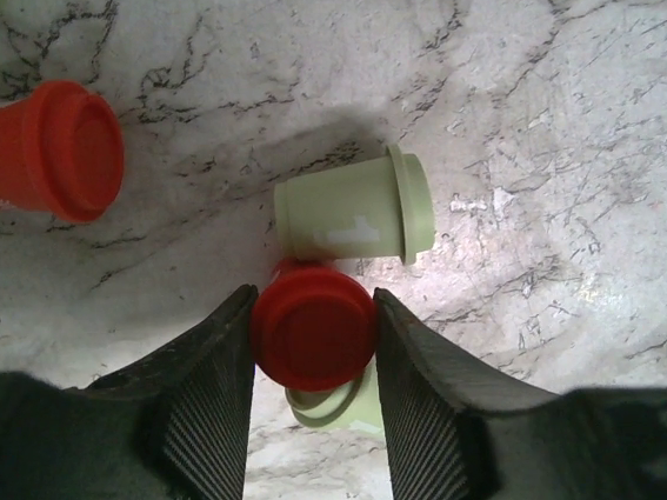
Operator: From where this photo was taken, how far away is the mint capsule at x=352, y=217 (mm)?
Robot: Close to 128 millimeters.
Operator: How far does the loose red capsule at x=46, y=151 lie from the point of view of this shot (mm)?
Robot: Estimated at 105 millimeters.
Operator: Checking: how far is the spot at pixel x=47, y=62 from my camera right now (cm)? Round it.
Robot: Roughly 13 centimeters from the viewpoint.
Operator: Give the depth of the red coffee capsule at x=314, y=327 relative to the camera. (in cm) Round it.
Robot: Roughly 13 centimeters.
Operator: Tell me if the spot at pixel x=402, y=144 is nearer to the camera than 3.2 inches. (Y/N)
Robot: N
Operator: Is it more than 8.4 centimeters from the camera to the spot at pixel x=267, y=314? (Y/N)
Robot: Y
